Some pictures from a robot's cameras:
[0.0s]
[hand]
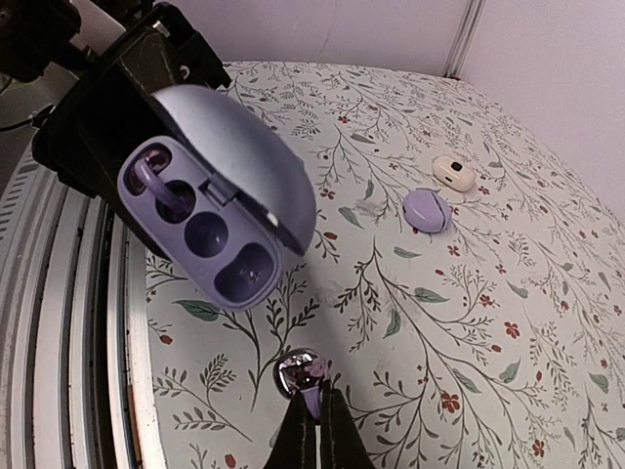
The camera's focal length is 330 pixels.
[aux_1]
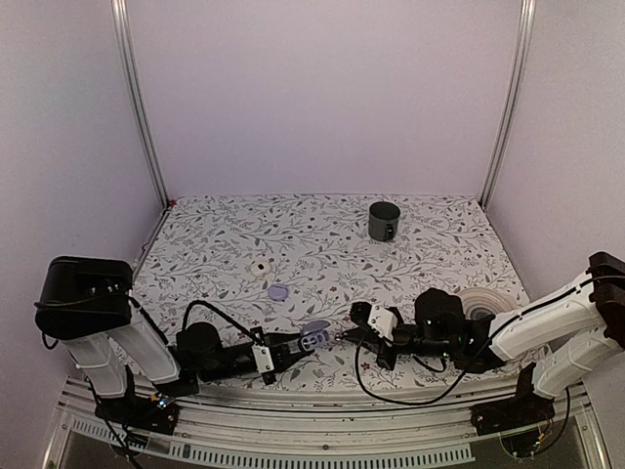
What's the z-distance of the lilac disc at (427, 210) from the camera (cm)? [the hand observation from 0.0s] 29.7 cm
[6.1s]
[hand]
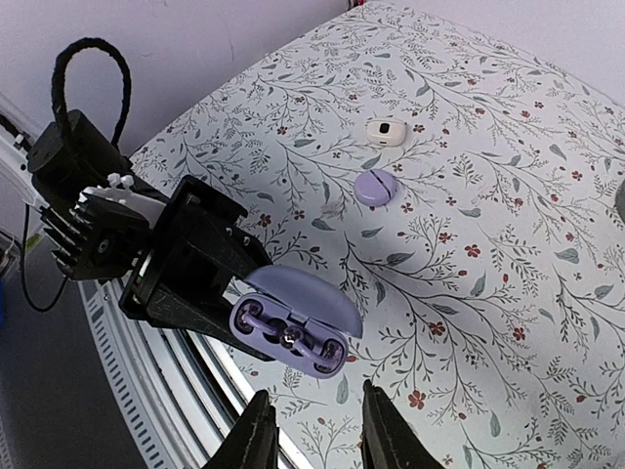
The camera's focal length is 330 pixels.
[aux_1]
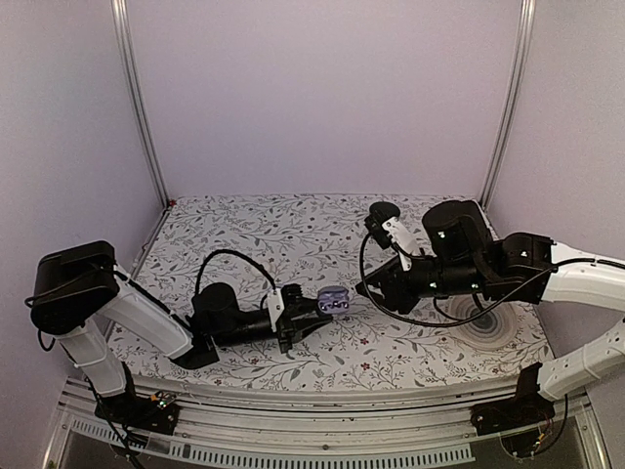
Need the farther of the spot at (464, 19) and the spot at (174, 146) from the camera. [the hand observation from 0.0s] the spot at (464, 19)
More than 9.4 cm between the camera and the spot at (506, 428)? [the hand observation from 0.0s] yep
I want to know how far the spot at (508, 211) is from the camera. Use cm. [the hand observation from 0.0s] 36.0 cm
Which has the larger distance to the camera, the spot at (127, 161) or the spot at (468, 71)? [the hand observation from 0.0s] the spot at (468, 71)
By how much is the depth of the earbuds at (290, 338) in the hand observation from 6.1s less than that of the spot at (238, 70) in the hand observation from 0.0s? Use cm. 35.1 cm
